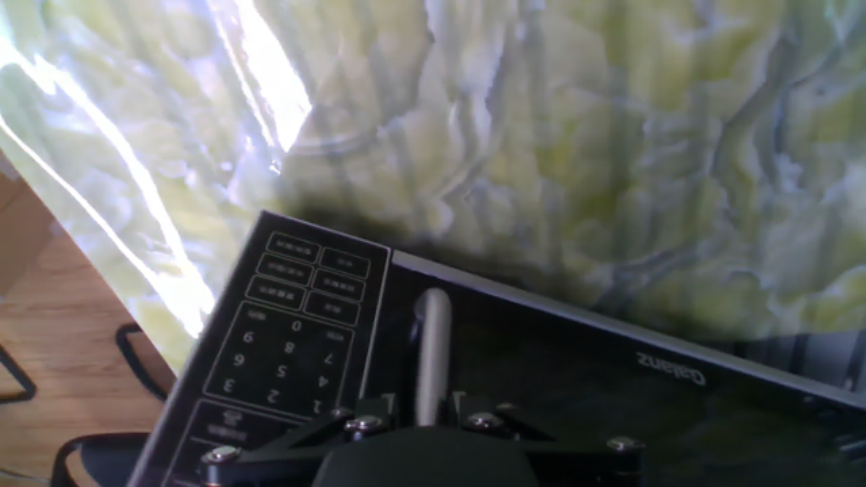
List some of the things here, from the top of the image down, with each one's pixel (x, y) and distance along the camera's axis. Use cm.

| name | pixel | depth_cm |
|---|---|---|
| black microwave oven | [310, 321] | 30.4 |
| black chair | [29, 388] | 219.6 |
| black chair | [110, 460] | 142.7 |

